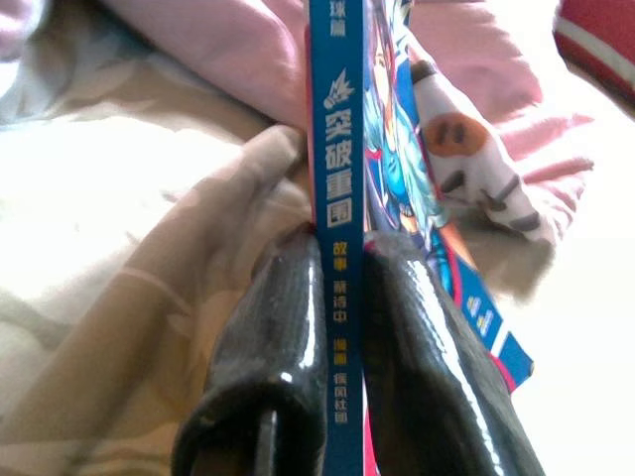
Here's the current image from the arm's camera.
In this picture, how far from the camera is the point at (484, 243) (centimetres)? I'd say 24.8 centimetres.
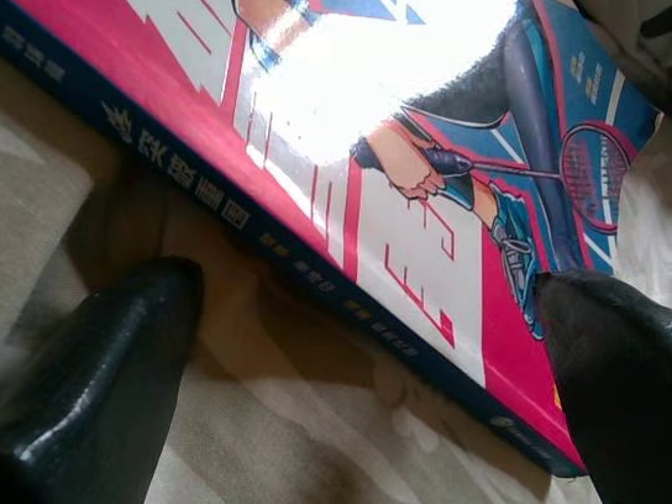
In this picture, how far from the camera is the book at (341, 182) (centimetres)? I'd say 9.9 centimetres.
